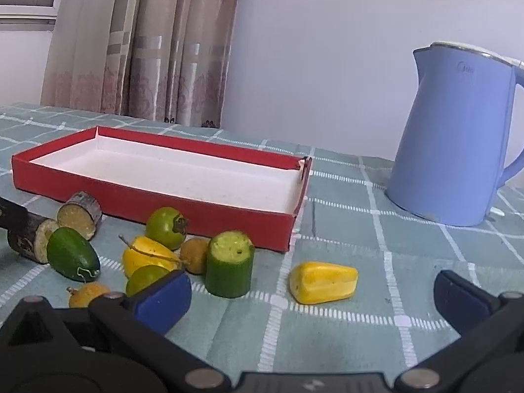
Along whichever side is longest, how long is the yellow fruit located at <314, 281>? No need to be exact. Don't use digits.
Fifty millimetres.
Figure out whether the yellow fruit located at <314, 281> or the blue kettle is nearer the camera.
The yellow fruit.
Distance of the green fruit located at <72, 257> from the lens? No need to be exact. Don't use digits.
Two hundred six millimetres.
